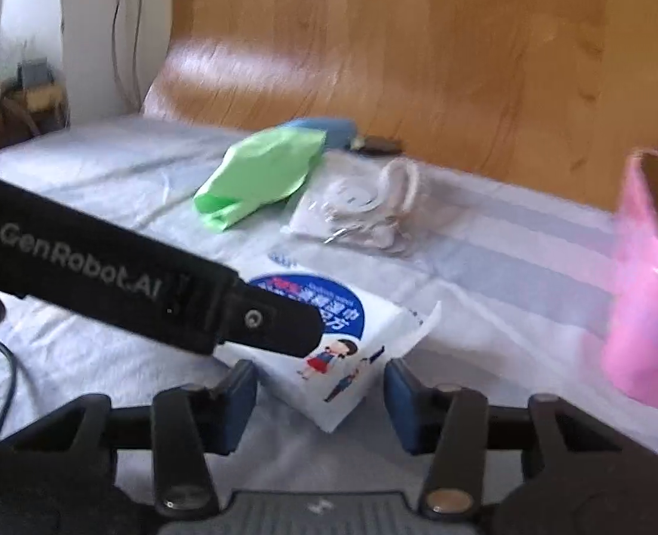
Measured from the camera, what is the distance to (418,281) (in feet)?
0.844

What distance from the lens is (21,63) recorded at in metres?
0.593

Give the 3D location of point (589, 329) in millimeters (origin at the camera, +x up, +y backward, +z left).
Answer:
(-34, -214, -145)

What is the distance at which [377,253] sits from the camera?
286 millimetres

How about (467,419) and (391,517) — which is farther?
(467,419)

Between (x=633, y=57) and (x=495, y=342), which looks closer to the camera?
(x=495, y=342)

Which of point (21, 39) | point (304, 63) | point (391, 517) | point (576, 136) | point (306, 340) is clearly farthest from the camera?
point (21, 39)

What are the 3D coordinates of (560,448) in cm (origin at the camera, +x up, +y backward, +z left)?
(-3.1, -6.5, -4.0)

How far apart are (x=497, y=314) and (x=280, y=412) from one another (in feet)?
0.423

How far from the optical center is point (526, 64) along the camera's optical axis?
0.407 m

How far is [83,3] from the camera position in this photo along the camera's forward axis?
0.590 metres

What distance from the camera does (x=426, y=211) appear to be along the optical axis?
0.345 meters

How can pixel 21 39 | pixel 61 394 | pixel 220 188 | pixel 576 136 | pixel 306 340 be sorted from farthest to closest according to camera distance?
pixel 21 39, pixel 576 136, pixel 220 188, pixel 61 394, pixel 306 340

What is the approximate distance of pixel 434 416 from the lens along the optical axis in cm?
9.3

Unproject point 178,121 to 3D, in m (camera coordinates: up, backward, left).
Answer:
(0.236, -0.662, 0.242)

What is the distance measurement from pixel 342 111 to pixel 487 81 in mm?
189

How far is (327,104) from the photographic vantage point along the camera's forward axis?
549mm

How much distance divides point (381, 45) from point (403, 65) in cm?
3.8

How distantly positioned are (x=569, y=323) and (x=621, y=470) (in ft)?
0.611

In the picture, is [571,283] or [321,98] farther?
[321,98]

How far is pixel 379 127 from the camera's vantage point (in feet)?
1.720

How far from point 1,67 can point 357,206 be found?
2.414 ft

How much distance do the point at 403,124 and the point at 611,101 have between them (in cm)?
24.7
